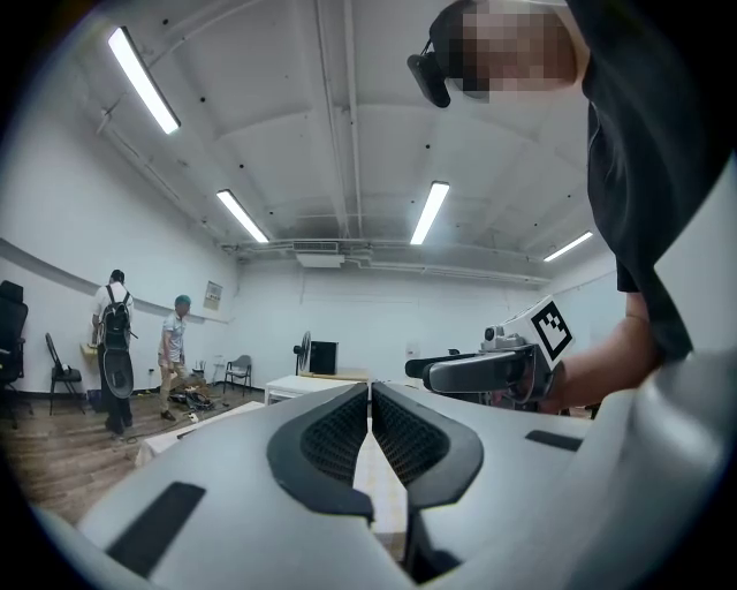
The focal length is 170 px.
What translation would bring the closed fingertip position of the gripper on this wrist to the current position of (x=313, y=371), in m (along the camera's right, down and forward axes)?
(-0.794, 1.032, 2.226)

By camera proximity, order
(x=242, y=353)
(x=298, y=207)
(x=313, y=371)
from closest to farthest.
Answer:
(x=313, y=371)
(x=298, y=207)
(x=242, y=353)

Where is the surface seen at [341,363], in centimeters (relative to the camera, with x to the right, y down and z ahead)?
(-53.1, 132.6, 328.4)

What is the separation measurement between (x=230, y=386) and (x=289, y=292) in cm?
246.6

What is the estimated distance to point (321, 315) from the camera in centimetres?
355.4

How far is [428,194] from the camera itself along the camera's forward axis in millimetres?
1721

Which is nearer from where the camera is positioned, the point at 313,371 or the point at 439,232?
the point at 313,371

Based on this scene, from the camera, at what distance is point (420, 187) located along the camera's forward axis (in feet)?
8.156

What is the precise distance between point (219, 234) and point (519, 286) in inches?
277.99

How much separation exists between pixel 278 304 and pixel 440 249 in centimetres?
378.2

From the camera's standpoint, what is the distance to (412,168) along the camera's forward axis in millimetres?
2175

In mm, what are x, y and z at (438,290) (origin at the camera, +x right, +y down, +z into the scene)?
(1531, -120, 3666)

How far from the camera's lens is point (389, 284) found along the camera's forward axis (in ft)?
12.222

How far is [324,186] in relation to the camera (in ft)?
7.883

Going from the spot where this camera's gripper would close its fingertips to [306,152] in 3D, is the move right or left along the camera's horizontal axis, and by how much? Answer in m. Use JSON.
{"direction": "left", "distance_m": 0.816}

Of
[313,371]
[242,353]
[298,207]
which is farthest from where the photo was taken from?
[242,353]

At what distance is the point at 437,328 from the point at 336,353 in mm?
2123

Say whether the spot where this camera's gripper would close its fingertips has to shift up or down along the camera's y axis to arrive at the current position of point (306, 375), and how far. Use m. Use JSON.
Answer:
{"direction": "down", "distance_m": 1.056}

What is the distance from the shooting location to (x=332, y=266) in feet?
12.108

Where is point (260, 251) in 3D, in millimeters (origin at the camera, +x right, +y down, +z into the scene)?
(-2365, -984, 3419)

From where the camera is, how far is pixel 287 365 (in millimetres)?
3225

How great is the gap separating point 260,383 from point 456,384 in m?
4.141

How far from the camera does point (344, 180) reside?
233.9 centimetres

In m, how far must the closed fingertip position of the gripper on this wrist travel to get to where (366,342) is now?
3.399

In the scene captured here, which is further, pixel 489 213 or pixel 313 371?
pixel 489 213

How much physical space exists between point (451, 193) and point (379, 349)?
3.169 metres

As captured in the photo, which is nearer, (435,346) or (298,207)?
(298,207)
